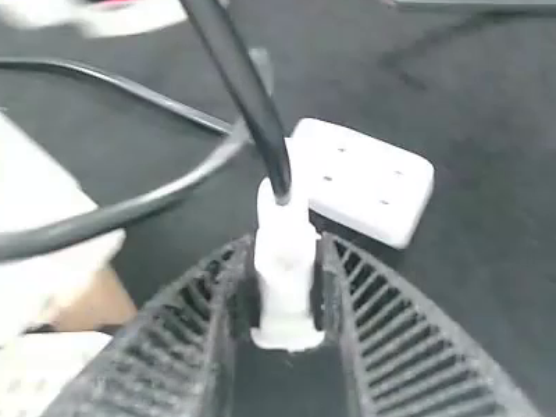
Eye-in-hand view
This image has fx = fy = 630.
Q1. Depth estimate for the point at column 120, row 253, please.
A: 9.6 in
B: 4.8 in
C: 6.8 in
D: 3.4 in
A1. A

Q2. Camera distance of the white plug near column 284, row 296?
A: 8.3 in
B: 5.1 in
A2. B

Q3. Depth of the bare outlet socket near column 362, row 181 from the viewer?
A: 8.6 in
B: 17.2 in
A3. A

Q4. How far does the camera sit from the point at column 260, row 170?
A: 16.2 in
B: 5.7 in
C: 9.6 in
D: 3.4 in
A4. C

